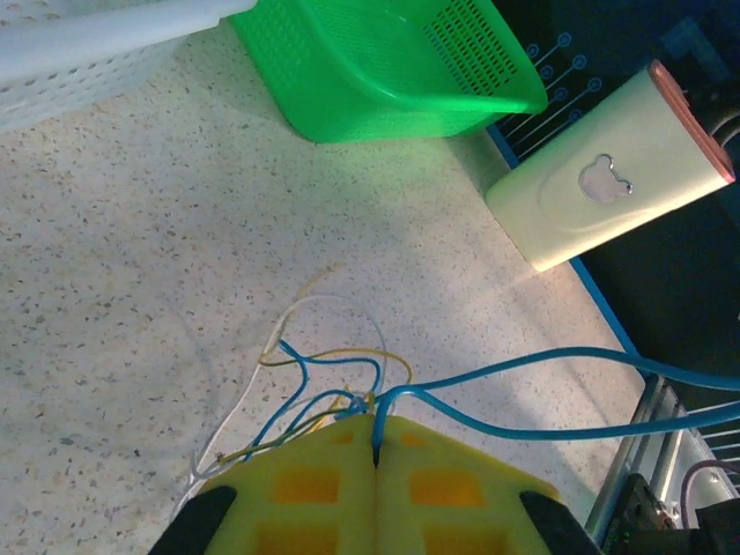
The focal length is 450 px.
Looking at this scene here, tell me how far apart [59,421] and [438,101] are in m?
0.31

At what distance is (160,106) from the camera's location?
0.30 meters

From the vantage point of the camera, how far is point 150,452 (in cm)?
21.2

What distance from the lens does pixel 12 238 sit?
21.6cm

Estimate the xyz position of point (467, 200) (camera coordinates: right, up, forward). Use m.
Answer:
(0.110, 0.086, 0.506)

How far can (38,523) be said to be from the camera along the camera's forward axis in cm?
17.8

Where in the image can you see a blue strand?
[380, 417]

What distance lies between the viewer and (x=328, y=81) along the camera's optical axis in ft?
1.02

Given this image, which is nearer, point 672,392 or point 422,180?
point 422,180

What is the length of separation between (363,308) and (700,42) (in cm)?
50.7

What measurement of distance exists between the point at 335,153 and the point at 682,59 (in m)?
0.44

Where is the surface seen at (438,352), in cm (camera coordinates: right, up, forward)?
(5.6, -6.1, 36.5)

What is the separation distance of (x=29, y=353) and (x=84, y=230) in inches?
2.76

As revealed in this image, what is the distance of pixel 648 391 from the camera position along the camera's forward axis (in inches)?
22.61

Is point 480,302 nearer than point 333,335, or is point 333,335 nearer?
point 333,335

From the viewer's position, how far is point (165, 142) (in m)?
0.29

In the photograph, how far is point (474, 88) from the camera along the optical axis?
0.58 meters

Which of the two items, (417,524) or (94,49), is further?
(94,49)
